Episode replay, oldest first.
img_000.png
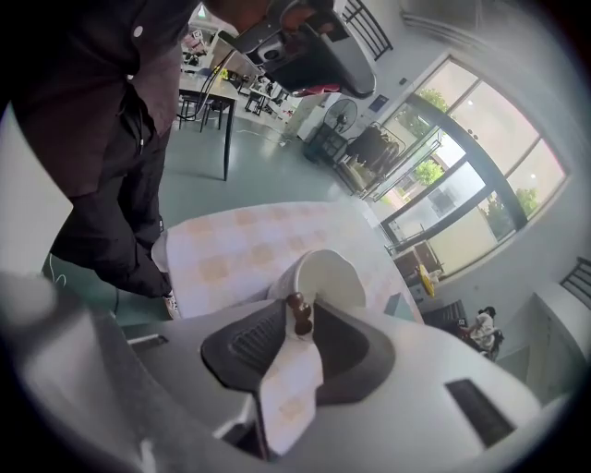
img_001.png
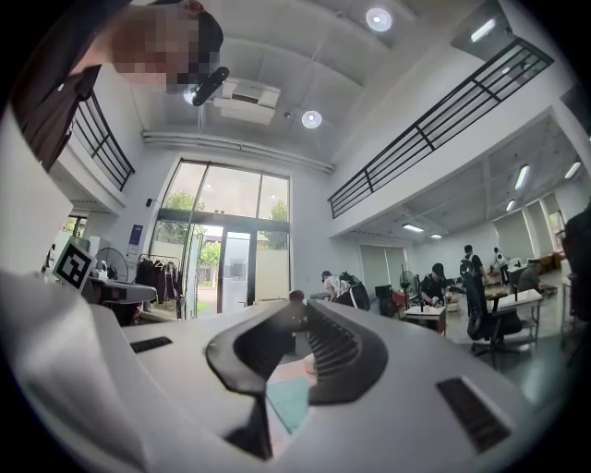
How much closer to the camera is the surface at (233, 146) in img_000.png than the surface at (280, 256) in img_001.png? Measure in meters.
1.74m
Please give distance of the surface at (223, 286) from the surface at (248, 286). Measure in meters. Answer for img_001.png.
0.58m
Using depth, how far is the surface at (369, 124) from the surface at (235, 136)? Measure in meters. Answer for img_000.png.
2.96m
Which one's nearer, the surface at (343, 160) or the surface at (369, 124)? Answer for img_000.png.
the surface at (369, 124)
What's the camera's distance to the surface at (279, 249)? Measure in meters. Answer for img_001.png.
3.66m
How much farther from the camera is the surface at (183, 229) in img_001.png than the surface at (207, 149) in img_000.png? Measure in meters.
1.31m
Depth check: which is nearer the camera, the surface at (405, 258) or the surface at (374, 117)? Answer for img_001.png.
the surface at (374, 117)
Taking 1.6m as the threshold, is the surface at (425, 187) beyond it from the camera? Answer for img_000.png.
yes
